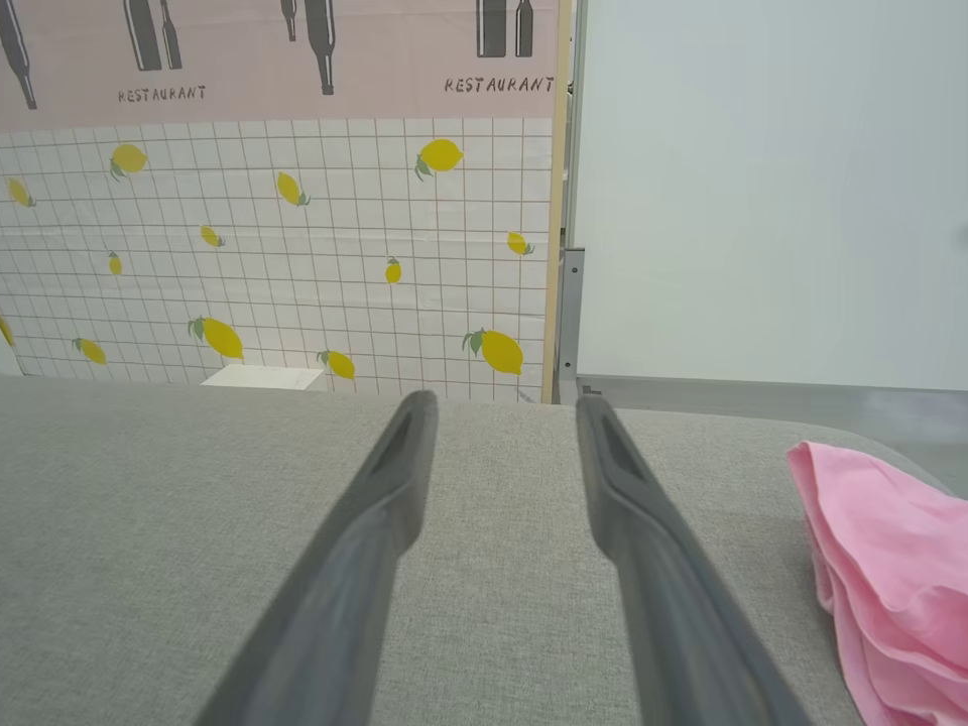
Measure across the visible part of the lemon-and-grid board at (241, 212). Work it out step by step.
Physical span: about 46.7 cm
Opposite edges: (241, 122), (241, 361)
Apparent span = 361 - 122 = 239 px
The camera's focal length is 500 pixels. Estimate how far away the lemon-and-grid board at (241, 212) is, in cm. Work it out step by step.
Distance = focal length * physical span / apparent span = 500 * 46.7 / 239 = 97.7 cm
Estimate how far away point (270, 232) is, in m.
0.926
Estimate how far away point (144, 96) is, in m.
0.852
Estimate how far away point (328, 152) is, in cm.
85.4
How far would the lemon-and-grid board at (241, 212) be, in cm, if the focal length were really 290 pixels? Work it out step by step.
Distance = focal length * physical span / apparent span = 290 * 46.7 / 239 = 56.7 cm
